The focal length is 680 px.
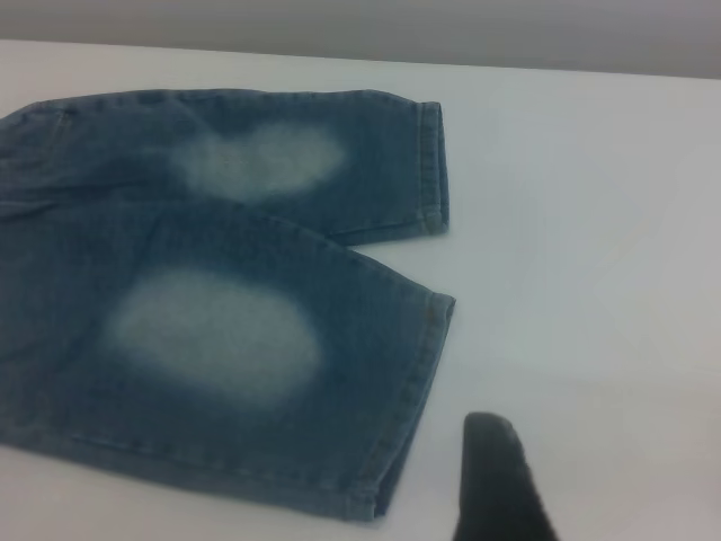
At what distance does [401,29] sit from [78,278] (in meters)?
0.429

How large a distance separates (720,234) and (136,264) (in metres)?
0.466

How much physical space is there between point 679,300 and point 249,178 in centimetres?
36.5

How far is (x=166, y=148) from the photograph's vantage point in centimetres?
64.5

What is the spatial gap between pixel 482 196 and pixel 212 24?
39.9 centimetres

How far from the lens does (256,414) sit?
467mm

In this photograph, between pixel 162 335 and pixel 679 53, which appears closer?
pixel 162 335

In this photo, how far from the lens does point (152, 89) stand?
0.697 metres

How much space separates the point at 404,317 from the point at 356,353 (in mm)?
48

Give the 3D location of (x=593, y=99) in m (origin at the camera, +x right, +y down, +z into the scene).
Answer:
(0.231, -0.171, 0.669)

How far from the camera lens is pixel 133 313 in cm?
52.4

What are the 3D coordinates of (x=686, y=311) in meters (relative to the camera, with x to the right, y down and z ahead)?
(0.243, 0.026, 0.506)

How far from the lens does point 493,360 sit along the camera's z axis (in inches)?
19.29

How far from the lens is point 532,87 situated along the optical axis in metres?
0.689

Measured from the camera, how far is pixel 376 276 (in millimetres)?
536

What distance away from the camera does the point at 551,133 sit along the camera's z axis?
641 millimetres

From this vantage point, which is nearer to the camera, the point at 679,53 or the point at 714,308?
the point at 714,308

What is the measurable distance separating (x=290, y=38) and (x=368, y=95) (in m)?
0.164

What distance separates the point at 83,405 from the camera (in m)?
0.478

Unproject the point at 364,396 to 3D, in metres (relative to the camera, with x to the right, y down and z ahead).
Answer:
(0.007, 0.082, 0.472)

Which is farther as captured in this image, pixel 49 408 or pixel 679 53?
pixel 679 53
